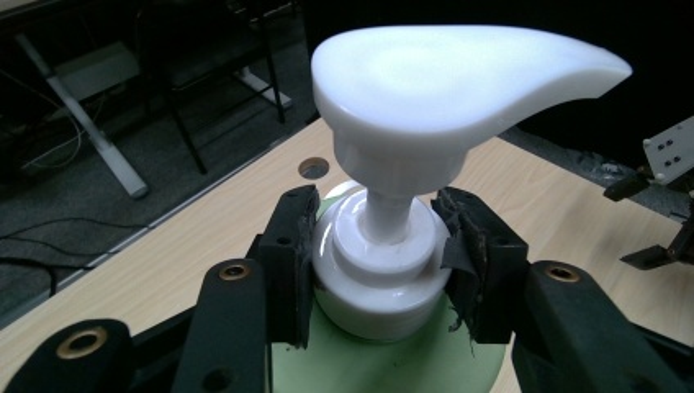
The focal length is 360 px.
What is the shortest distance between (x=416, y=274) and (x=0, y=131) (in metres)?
2.279

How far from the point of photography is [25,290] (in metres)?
1.167

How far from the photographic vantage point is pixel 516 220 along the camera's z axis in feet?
1.587

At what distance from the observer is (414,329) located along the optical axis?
0.307 feet

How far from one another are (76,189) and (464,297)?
177.2cm

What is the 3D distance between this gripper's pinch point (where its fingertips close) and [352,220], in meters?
0.026

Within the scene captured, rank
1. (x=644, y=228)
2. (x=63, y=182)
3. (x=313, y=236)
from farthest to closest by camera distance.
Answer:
1. (x=63, y=182)
2. (x=644, y=228)
3. (x=313, y=236)

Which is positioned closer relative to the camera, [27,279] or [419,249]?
[419,249]

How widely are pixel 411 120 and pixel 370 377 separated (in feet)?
0.219

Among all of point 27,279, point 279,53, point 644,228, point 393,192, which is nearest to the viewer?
point 393,192

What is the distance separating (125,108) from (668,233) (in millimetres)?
2088

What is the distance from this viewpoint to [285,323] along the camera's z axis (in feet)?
0.255

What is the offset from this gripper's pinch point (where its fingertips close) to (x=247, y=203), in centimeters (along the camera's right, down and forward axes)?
(-15.6, 0.3, 41.3)

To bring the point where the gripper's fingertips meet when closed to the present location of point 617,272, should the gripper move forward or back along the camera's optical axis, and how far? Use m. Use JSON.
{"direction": "forward", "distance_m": 0.314}

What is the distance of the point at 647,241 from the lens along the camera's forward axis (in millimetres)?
453

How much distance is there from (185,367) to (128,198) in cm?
159.0

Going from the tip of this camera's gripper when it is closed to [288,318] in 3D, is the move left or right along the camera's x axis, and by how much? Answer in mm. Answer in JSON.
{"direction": "left", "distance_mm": 22}

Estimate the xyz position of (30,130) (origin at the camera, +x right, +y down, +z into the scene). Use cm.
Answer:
(-151.9, -31.9, 169.0)

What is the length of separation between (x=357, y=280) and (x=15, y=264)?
163.6 centimetres

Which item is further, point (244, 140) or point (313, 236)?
point (244, 140)

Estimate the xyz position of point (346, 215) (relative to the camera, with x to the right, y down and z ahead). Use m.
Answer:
(0.000, 0.005, 0.090)

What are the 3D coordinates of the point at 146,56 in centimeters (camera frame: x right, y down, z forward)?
(-62.9, -44.0, 110.5)

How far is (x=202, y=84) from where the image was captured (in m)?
1.203

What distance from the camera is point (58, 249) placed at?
1.260m

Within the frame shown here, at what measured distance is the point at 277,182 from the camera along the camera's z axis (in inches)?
21.70

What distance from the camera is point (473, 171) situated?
54.5 cm

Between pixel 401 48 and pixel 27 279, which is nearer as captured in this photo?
pixel 401 48
